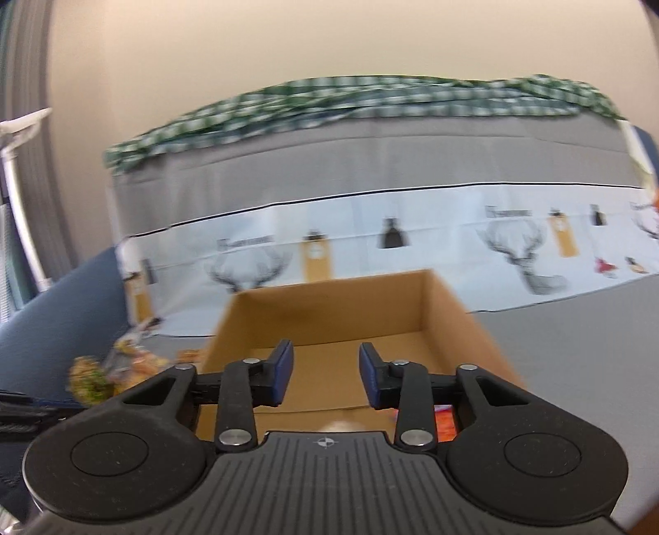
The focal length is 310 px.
Comparing the spot at <432, 349> and the spot at <114, 267>, the smaller distance from the camera belongs to the spot at <432, 349>.
The photo places the spot at <492, 224> at a depth of 61 centimetres.
Between the spot at <293, 73> and the spot at <492, 224>, the distance is 64 centimetres.
